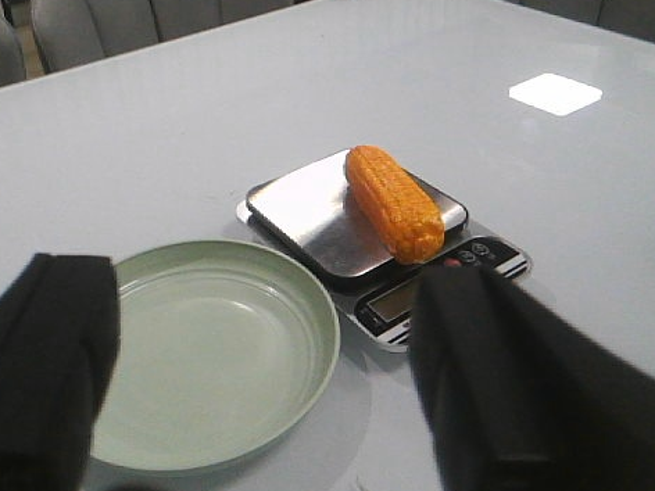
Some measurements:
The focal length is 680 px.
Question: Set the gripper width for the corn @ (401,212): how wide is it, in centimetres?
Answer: Probably around 4.3 centimetres.

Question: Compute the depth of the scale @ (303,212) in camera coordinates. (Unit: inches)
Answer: It's about 21.1 inches away.

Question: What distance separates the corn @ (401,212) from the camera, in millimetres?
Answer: 470 millimetres or so.

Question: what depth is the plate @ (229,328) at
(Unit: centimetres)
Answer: Looks like 47.6 centimetres.

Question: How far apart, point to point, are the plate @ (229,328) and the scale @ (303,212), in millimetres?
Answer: Roughly 110 millimetres in a straight line.

